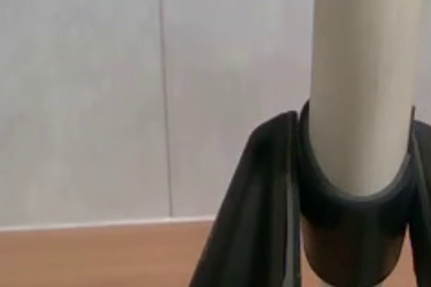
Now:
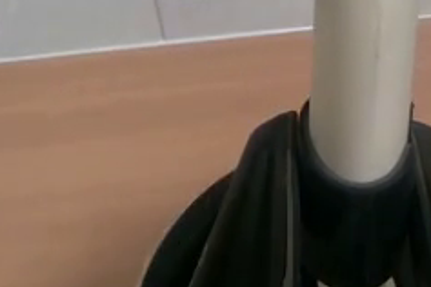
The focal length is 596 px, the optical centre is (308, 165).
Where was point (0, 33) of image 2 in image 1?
[33, 204]
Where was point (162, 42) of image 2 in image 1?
[168, 218]
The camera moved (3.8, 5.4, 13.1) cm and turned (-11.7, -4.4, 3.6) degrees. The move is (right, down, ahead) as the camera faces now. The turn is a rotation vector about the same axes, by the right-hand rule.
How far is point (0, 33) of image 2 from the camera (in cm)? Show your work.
Same point in image 1: (33, 204)
Lens distortion: small
With the camera's turn undone = (33, 204) rotated by (11.7, 4.4, -3.6) degrees = (85, 98)
Disparity in x = 85 − 0 = 85 px
Pixels from centre = 85 − 308 = -223 px
Depth = (focal length × move right − pixels from centre × move ahead) ÷ disparity = (596 × 3.8 − (-223) × 13.1) ÷ 85 = (2264.8 − (-2921.3)) ÷ 85 = 5186.1 ÷ 85 = 61.0 cm
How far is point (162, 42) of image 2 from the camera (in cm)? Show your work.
Same point in image 1: (168, 218)
Lens distortion: small
With the camera's turn undone = (168, 218) rotated by (11.7, 4.4, -3.6) degrees = (215, 103)
Disparity in y = 103 − 42 = 61 px
Pixels from centre = 103 − 165 = -62 px
Depth = (focal length × move down − pixels from centre × move ahead) ÷ disparity = (596 × 5.4 − (-62) × 13.1) ÷ 61 = (3218.4 − (-812.2)) ÷ 61 = 4030.6 ÷ 61 = 66.1 cm
